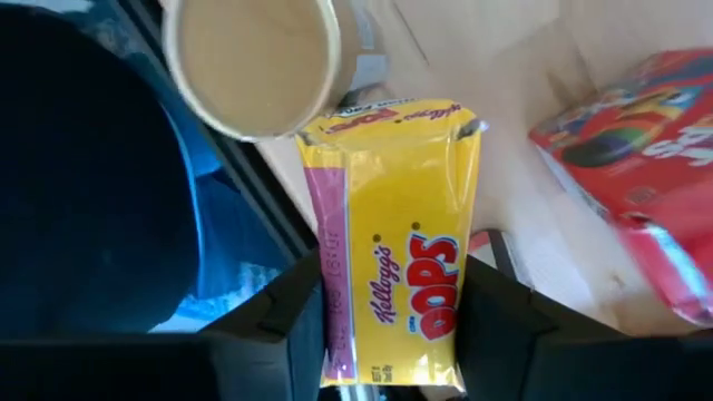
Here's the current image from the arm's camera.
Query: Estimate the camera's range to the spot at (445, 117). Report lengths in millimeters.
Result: 80
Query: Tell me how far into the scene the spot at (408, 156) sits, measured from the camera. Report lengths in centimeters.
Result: 7.5
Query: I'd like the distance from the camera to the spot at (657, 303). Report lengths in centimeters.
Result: 21.7
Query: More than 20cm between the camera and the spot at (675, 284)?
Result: No.
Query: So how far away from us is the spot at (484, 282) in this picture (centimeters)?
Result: 7.9
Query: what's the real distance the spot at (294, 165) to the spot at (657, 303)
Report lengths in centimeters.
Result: 24.1
